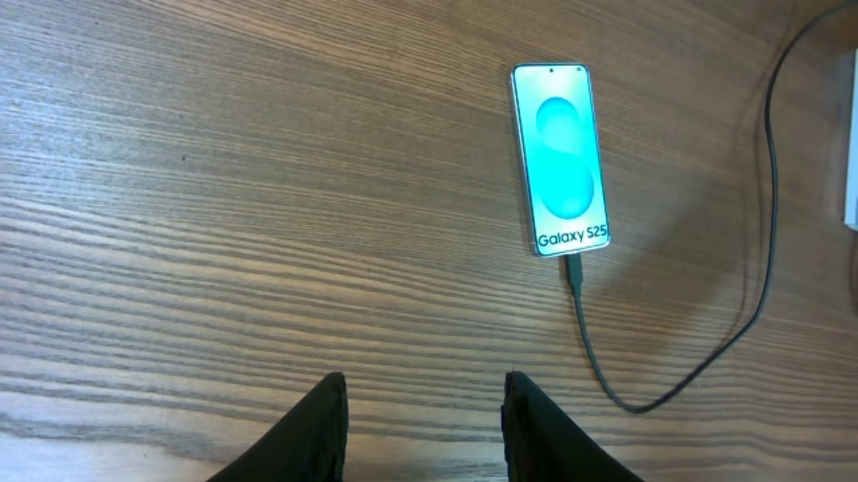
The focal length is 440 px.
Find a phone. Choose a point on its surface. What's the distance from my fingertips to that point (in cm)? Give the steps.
Where the fingertips would meet: at (425, 395), depth ≈ 9.5 cm
Phone: at (550, 86), depth ≈ 33.0 cm
Forward = object depth − fingertip depth = 33.0 − 9.5 = 23.5 cm
Right of the fingertips ≈ 9.3 cm
Down from the fingertips ≈ -15.3 cm
Distance = √(forward² + right² + down²) = √(23.5² + 9.3² + (-15.3)²) = 29.5 cm
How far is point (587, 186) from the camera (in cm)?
34.0
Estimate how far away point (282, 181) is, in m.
0.271
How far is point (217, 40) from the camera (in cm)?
26.0
